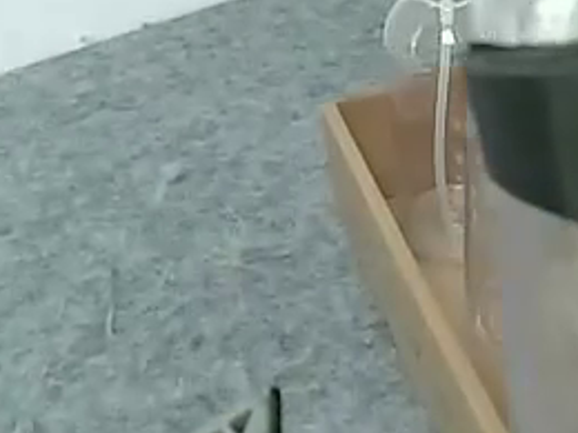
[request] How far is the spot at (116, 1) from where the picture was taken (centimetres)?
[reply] 53.2 cm.
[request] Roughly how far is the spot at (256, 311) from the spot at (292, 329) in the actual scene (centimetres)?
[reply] ~1.7 cm
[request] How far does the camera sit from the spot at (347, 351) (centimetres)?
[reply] I'd estimate 31.1 cm.
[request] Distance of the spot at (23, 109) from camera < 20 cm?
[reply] No
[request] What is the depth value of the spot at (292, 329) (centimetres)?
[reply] 32.7 cm or so.
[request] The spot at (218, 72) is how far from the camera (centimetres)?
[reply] Somewhere near 46.3 cm.
